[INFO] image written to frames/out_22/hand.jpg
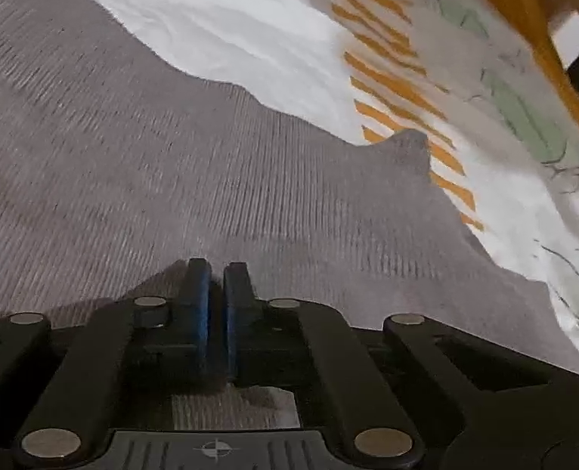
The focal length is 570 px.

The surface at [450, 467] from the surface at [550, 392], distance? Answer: 0.9 in
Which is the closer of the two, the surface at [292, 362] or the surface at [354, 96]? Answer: the surface at [292, 362]
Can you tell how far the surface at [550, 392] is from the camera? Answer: 2.9 in
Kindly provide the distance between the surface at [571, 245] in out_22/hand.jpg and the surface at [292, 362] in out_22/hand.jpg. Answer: 15.0 in
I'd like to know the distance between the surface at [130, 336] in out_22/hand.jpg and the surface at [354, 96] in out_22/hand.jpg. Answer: 11.0 in
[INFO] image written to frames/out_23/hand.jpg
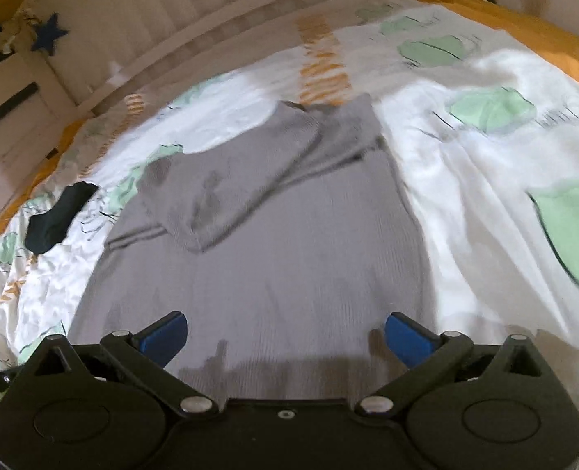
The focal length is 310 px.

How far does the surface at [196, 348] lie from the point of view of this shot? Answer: 8.7 in
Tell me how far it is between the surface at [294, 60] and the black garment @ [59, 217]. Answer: 27.3 in
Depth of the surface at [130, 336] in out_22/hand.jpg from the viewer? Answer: 3.6 in
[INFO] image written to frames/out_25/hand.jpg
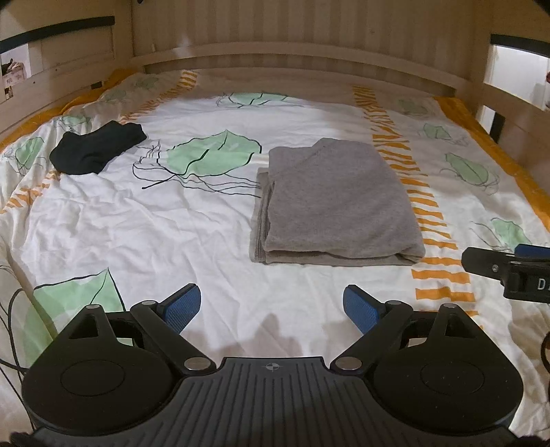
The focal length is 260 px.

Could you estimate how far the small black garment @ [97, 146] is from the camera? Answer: 19.1 in
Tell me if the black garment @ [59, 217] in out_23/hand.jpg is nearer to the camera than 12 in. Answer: nope
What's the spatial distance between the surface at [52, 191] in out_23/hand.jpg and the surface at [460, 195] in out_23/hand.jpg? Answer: 45.1 in
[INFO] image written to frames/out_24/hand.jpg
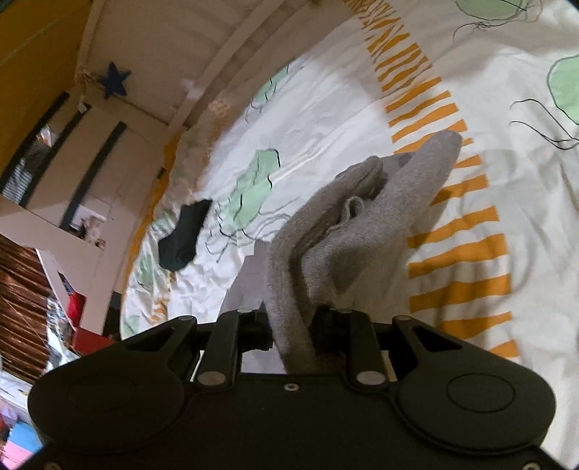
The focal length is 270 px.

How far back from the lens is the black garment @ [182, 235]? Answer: 29.3 in
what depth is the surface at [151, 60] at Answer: 39.2 in
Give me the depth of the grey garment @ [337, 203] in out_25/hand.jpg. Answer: 11.8 in
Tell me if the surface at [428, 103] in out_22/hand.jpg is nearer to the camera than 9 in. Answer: nope
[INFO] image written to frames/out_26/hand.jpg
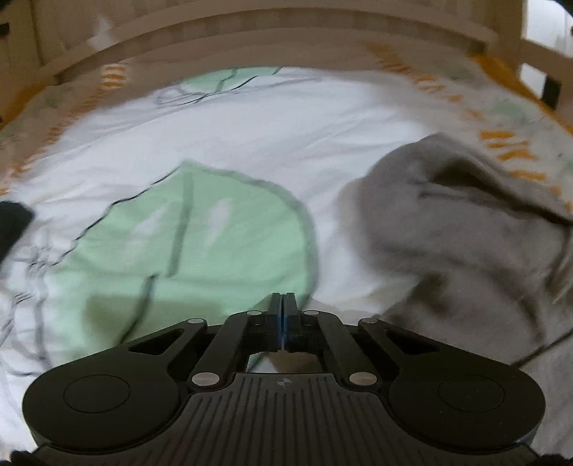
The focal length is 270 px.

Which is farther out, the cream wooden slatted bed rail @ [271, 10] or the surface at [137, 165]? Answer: the cream wooden slatted bed rail @ [271, 10]
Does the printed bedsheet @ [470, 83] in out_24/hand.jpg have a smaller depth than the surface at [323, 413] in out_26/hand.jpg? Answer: nope
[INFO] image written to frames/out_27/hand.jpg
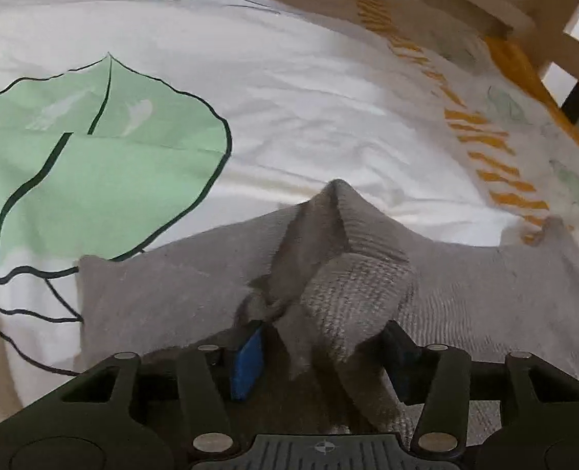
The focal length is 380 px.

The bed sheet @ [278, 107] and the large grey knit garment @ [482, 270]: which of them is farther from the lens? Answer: the bed sheet
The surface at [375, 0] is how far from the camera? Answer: 29.8 in
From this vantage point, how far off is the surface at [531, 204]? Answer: 13.6 in
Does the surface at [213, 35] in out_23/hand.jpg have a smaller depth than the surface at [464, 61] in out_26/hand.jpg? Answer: nope
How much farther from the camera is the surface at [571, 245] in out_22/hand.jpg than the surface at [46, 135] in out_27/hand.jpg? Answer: 9.0 in
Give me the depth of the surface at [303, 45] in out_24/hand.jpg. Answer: 27.6 in
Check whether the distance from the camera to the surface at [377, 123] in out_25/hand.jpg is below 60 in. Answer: yep
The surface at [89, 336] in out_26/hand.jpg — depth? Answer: 4.8 in
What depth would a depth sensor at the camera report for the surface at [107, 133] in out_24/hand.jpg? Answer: 44.5 in
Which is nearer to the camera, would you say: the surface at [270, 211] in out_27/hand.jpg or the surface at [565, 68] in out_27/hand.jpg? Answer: the surface at [270, 211] in out_27/hand.jpg
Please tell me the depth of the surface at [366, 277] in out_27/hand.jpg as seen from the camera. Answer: 5.6 in
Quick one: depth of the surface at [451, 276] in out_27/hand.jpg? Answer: 6.8 in
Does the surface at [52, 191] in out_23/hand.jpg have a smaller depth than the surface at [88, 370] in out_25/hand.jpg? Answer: nope
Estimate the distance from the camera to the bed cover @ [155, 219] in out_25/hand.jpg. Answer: 13.6 in
